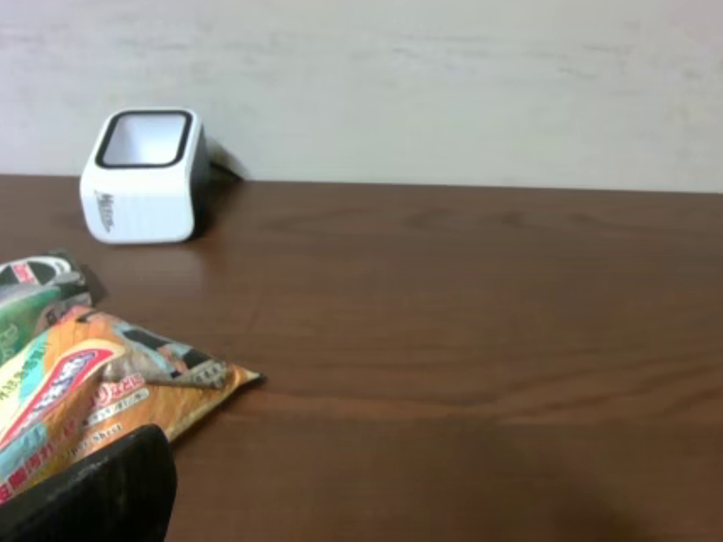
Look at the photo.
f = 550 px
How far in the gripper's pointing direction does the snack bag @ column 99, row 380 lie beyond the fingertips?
0.157 metres.
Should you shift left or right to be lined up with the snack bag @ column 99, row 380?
Left.
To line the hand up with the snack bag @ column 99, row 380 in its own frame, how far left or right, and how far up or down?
0.177 metres left, 0.097 metres down.
